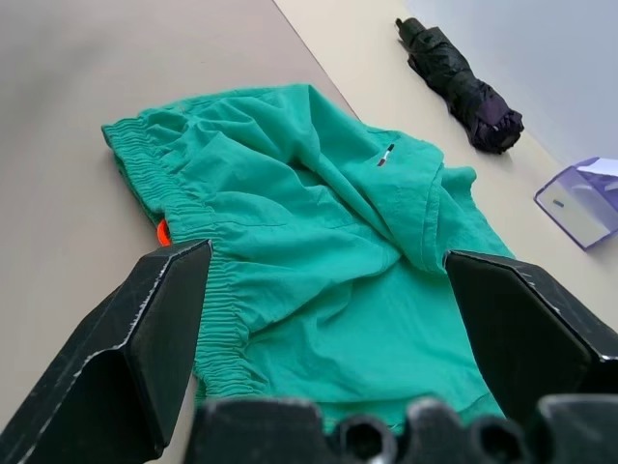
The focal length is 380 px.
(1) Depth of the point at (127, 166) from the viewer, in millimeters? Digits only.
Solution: 238
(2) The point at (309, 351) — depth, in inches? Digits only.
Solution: 8.0
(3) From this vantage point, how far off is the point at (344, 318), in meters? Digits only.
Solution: 0.241
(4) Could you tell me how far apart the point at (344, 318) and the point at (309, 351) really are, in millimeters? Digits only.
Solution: 44
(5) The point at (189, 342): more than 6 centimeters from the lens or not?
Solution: Yes.
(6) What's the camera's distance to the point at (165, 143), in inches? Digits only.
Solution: 10.4
